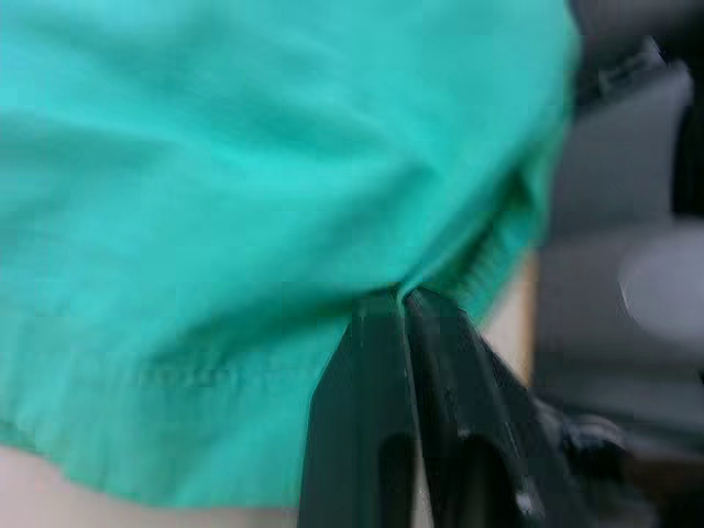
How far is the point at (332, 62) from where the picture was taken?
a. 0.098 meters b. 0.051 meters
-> a. 0.098 meters
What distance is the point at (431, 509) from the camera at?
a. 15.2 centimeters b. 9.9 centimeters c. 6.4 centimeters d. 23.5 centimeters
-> c. 6.4 centimeters
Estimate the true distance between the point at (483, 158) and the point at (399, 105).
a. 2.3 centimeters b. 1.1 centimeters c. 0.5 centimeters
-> a. 2.3 centimeters
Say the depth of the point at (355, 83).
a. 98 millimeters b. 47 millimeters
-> a. 98 millimeters
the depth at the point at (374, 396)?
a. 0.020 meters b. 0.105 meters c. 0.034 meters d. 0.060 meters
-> d. 0.060 meters
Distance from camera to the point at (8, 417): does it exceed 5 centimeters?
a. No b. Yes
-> b. Yes
